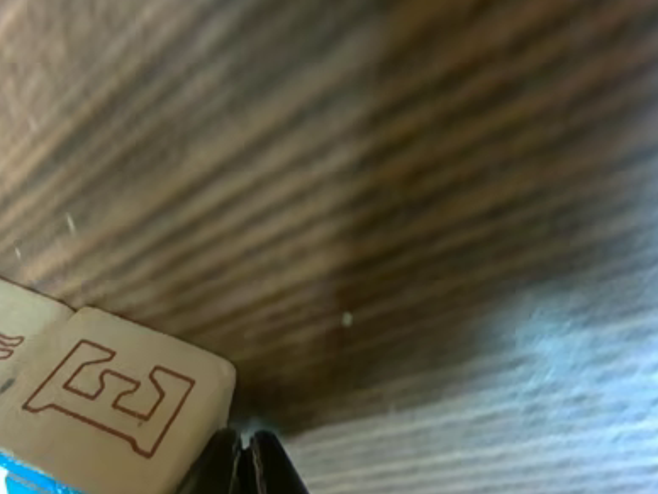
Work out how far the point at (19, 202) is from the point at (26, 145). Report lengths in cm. Estimated: 1.1 centimetres.
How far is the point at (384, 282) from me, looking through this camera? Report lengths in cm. The camera is 7.5 centimetres from the point at (384, 282).
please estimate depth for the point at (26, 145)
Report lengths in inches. About 3.0 inches.
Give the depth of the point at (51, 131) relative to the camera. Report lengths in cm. The depth is 7.5 centimetres.
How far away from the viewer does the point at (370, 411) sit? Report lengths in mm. About 88 millimetres from the camera.
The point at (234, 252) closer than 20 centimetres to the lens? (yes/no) yes
